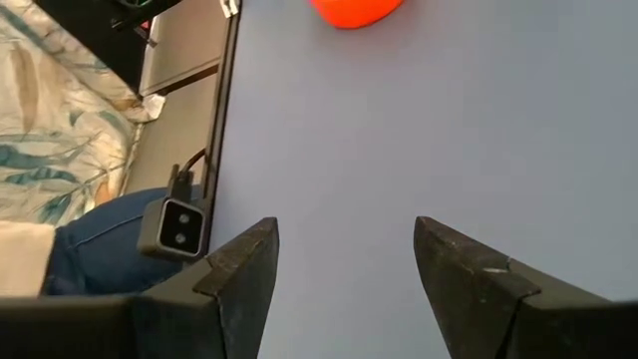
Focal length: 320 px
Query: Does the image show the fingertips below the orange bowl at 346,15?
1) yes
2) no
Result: 1
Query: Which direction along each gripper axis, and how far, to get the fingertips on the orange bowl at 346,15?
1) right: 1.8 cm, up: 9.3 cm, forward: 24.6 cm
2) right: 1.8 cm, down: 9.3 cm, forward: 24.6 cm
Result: 1
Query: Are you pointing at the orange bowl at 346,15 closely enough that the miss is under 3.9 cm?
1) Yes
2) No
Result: 2
